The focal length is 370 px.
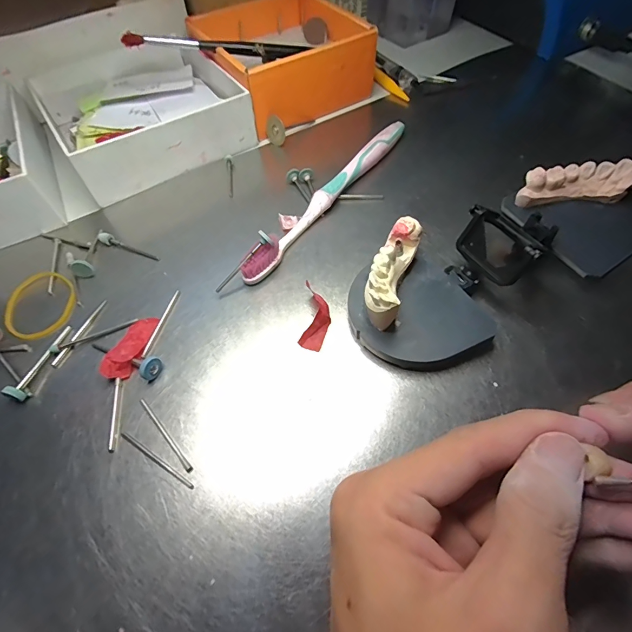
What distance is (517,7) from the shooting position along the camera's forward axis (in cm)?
36.6

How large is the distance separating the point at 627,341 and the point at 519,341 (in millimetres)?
57

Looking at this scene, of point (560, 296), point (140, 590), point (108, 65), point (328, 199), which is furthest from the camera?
point (108, 65)

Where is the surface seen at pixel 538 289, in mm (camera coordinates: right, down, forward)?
(126, -15, 210)

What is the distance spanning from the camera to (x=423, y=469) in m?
0.112

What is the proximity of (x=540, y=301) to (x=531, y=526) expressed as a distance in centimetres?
14.5

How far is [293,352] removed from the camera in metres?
0.192

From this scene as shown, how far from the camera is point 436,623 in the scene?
86 millimetres

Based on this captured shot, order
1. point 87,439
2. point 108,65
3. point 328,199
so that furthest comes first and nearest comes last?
point 108,65 → point 328,199 → point 87,439

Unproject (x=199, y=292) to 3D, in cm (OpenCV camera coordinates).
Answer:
(-6.8, -1.4, 21.6)

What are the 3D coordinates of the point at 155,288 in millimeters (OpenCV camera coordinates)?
(-96, -16, 219)

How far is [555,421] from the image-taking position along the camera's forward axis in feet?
0.377

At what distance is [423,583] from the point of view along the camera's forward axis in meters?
0.093

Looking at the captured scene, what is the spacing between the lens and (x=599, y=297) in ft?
0.676

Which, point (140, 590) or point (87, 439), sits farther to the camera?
point (87, 439)

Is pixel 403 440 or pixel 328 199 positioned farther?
pixel 328 199

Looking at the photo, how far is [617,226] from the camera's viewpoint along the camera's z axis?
8.34 inches

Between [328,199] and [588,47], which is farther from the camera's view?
[588,47]

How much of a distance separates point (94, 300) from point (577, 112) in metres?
0.421

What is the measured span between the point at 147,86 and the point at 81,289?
0.196 m

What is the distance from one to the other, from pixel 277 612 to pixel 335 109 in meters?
0.345

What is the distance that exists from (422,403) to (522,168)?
0.675 feet

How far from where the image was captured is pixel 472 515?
12.5cm
